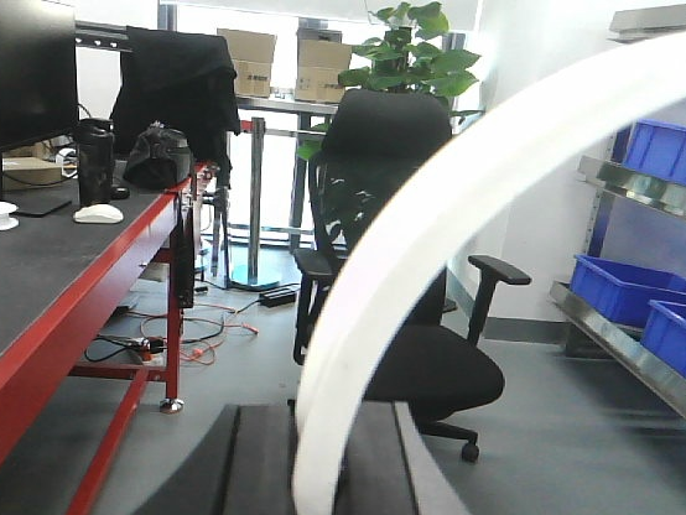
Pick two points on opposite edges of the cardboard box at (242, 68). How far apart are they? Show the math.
Actual size ≈ 28.2 cm
Edge pixels: (240, 94), (246, 32)
Size in the image = √((246 − 240)² + (94 − 32)²) = 62 px
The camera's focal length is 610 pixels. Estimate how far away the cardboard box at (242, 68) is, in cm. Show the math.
Distance = focal length × actual size ÷ size in the image = 610 × 28.2 ÷ 62 = 277.5 cm
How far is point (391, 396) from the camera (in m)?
1.492
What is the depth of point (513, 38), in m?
2.659
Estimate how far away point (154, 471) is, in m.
1.746
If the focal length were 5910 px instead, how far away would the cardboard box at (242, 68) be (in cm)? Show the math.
Distance = focal length × actual size ÷ size in the image = 5910 × 28.2 ÷ 62 = 2688.1 cm
